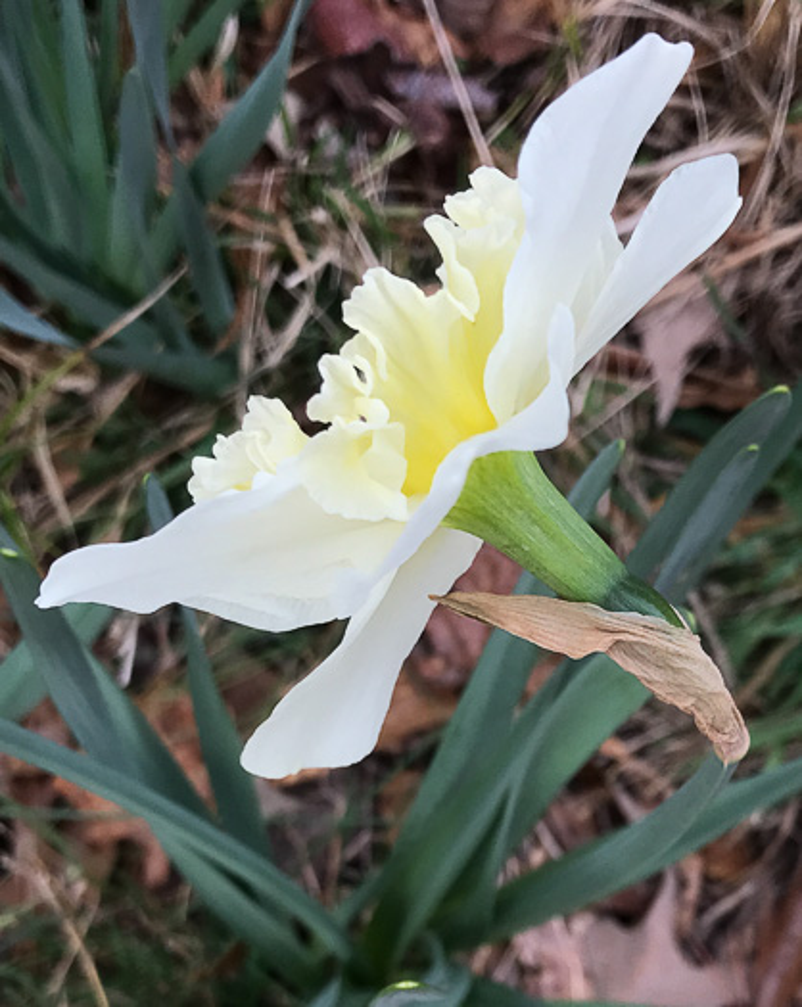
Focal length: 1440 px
**What's the 3D distance the narrow daffodil leaf seen at 215,718 to the yellow center of flower seen at 394,373? In metres, please.**
It comes to 0.083 metres.

**Can u tell how long the daffodil petal seen at 574,200 is
In metres, please.**
That's around 0.047 metres.

**Does the narrow daffodil leaf seen at 215,718 or the daffodil petal seen at 574,200 sit farther from the camera?**
The narrow daffodil leaf is the farther one.

**Longest visible extent of the yellow center of flower seen at 394,373? In metres, please.**
0.054 metres, roughly.

